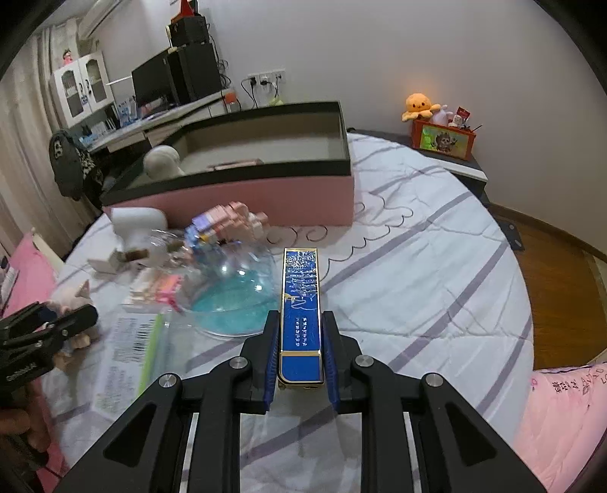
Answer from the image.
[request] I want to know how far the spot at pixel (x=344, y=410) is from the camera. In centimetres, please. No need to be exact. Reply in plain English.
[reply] The distance from the camera to the spot at pixel (x=344, y=410) is 6 centimetres.
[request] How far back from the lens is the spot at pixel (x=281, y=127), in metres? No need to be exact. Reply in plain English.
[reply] In this image, the depth of the spot at pixel (x=281, y=127) is roughly 0.34 metres.
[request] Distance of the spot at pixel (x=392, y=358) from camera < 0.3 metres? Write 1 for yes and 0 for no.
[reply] 1
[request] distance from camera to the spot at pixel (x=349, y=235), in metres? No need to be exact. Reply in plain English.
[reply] Looking through the camera, the spot at pixel (x=349, y=235) is about 0.19 metres away.
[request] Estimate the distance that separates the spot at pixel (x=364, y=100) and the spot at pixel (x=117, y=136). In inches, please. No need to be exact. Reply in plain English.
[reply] The segment joining the spot at pixel (x=364, y=100) and the spot at pixel (x=117, y=136) has a length of 63 inches.
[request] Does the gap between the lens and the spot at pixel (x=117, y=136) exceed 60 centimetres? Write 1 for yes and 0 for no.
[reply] 1
